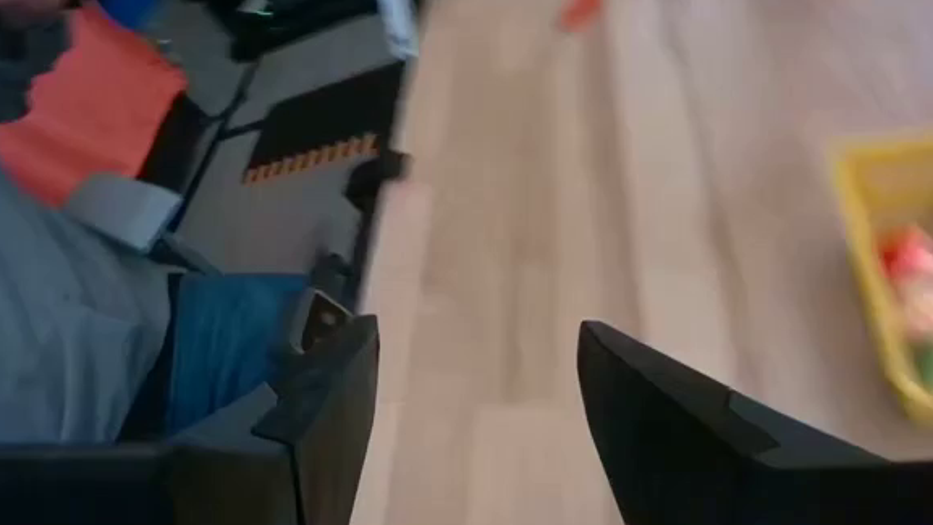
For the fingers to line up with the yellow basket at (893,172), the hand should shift 0.183 m to the right.
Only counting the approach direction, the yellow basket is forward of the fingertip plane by 0.122 m.
